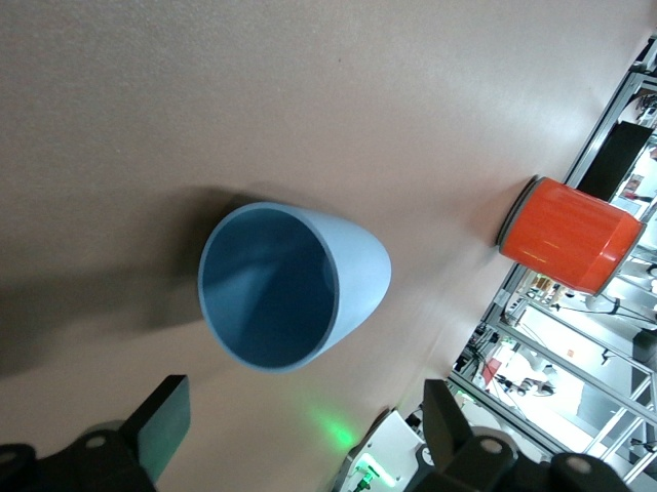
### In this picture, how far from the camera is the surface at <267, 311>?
231mm

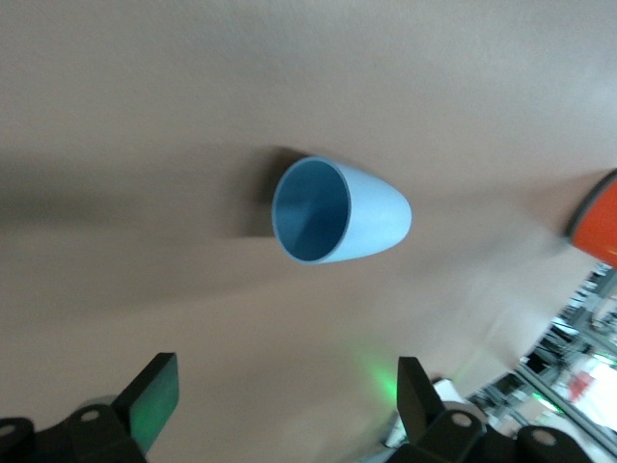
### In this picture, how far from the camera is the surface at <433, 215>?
447mm

